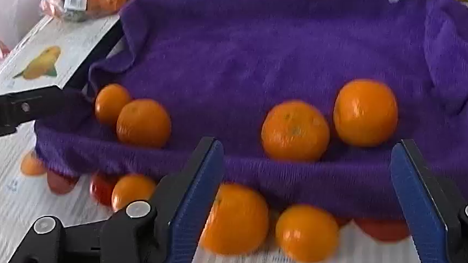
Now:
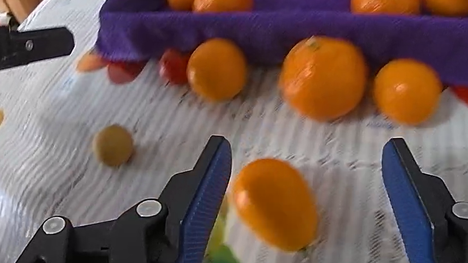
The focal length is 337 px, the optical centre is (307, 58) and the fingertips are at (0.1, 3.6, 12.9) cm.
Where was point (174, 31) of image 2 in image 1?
[99, 158]
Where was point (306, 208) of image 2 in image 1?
out of view
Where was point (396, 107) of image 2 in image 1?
[295, 250]
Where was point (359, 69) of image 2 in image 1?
[260, 216]
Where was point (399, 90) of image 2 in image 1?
[296, 237]
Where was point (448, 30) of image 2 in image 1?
[351, 177]
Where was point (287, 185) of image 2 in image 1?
out of view
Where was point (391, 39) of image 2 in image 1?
[294, 185]
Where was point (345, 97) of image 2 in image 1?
[248, 242]
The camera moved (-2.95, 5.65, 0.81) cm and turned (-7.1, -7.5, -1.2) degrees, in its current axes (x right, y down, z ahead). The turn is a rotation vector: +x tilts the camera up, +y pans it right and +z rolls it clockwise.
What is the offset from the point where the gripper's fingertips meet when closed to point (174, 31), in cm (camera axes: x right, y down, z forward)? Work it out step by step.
In image 1: (99, 158)
Lens distortion: too large to triangulate
Depth ≈ 20.2 cm
Right of the camera ≈ -8.4 cm
Down from the camera ≈ -1.7 cm
Offset = (right, down, depth) - fingertips = (-8.4, -1.7, 20.2) - (0.1, 3.6, 12.9) = (-8.5, -5.3, 7.3) cm
Between the fingers? no
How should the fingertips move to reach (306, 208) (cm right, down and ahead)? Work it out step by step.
In image 1: out of view, so can't triangulate
Depth ≈ 12.3 cm
Right of the camera ≈ 0.0 cm
Down from the camera ≈ 5.9 cm
Offset = (right, down, depth) - fingertips = (0.0, 5.9, 12.3) - (0.1, 3.6, 12.9) = (-0.1, 2.3, -0.6) cm
Between the fingers? no
